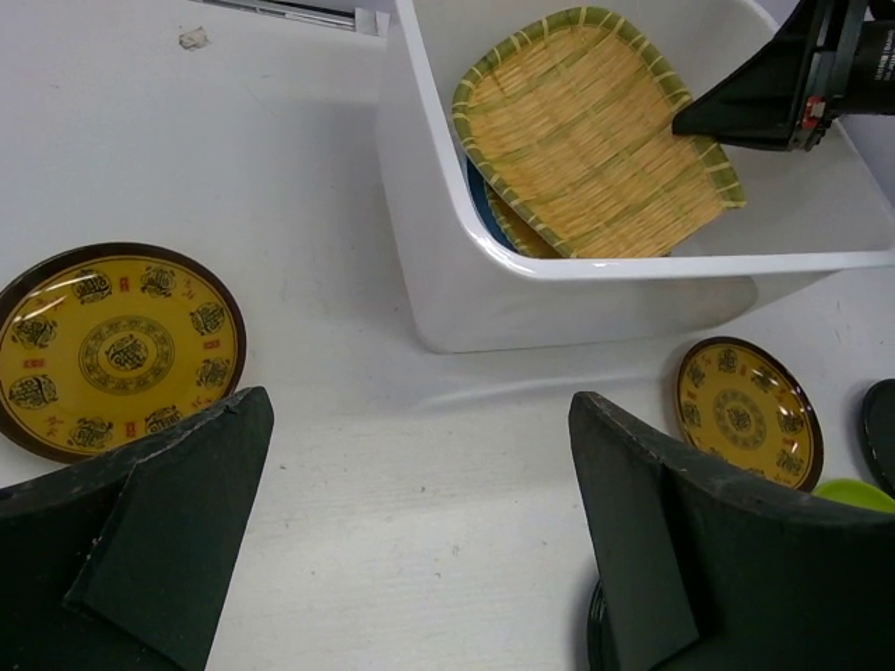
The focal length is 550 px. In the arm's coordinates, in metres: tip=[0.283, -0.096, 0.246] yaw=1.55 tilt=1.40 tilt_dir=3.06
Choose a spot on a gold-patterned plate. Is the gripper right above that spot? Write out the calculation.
Gold-patterned plate: pixel (744, 411)
Where the gripper would land: (312, 535)
Offset right in the picture ≈ 0.360 m
Offset up in the picture ≈ 0.120 m
Picture right, in the arm's axes = (cos(yaw), sin(yaw)) = (cos(1.55), sin(1.55)) = (0.021, 1.000)
Picture up, in the arm's axes = (-sin(yaw), cos(yaw)) = (-1.000, 0.021)
Move = offset right * picture right + offset up * picture up = 0.360 * (0.021, 1.000) + 0.120 * (-1.000, 0.021) = (-0.112, 0.363) m
New position = tip + move = (0.283, -0.096) + (-0.112, 0.363) = (0.171, 0.267) m
Distance to move = sqrt((-0.112)^2 + 0.363^2) = 0.380 m
Lined up (within 0.02 m)? 0.380 >= 0.02, so no
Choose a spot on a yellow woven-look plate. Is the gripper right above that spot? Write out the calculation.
Yellow woven-look plate: pixel (564, 115)
Where the gripper would land: (312, 535)
Offset right in the picture ≈ 0.149 m
Offset up in the picture ≈ 0.308 m
Picture right, in the arm's axes = (cos(yaw), sin(yaw)) = (cos(1.55), sin(1.55)) = (0.021, 1.000)
Picture up, in the arm's axes = (-sin(yaw), cos(yaw)) = (-1.000, 0.021)
Move = offset right * picture right + offset up * picture up = 0.149 * (0.021, 1.000) + 0.308 * (-1.000, 0.021) = (-0.305, 0.155) m
New position = tip + move = (0.283, -0.096) + (-0.305, 0.155) = (-0.022, 0.059) m
Distance to move = sqrt((-0.305)^2 + 0.155^2) = 0.342 m
Lined up (within 0.02 m)? 0.342 >= 0.02, so no
